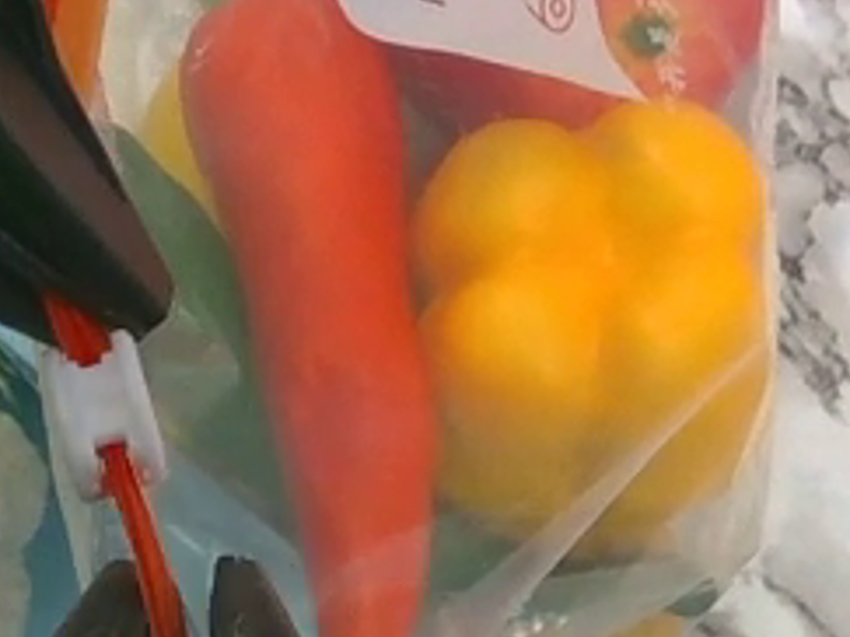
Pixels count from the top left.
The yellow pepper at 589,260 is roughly 5.5 cm across.
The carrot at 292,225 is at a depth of 19.8 cm.
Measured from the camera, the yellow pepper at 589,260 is 21.6 cm away.
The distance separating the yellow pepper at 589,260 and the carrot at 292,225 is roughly 5.1 cm.
